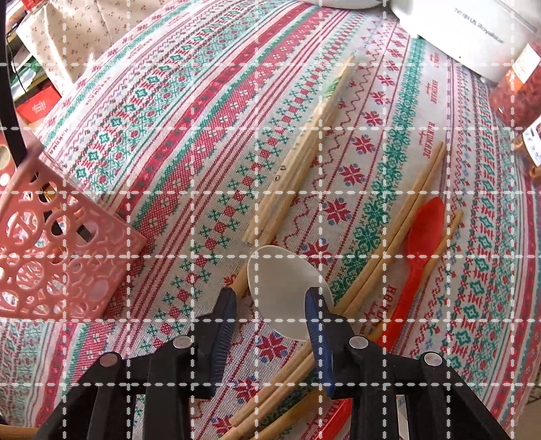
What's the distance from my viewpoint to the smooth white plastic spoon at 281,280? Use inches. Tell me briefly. Close to 4.5 inches.
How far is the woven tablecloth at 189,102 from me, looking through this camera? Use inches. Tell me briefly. 6.7 inches or so.
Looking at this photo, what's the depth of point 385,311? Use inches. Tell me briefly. 4.8 inches from the camera.
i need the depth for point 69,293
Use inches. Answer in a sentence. The depth is 3.5 inches.
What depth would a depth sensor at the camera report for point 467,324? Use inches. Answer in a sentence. It's 4.5 inches away.
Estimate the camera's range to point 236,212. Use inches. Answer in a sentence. The camera is 5.5 inches from point 236,212.
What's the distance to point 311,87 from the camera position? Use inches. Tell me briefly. Close to 6.8 inches.
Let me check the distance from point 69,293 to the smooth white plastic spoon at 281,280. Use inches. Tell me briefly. Around 4.2 inches.
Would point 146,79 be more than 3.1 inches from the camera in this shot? Yes.
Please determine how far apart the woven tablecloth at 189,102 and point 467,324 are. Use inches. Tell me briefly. Estimated: 10.2 inches.
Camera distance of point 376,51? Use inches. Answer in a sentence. It's roughly 7.5 inches from the lens.
